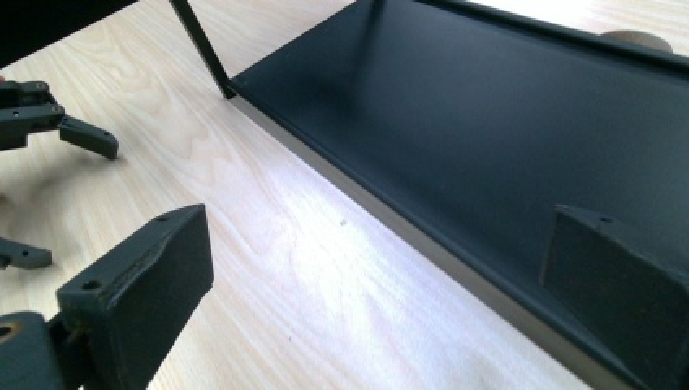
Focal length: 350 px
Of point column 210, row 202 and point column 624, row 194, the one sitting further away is point column 210, row 202.
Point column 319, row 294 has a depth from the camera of 6.9 inches.
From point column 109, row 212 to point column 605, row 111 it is 12.4 inches.
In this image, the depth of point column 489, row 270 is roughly 6.2 inches.
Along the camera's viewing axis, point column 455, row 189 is 7.4 inches out.
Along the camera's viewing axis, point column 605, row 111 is 7.9 inches out.
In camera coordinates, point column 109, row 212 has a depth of 9.4 inches.
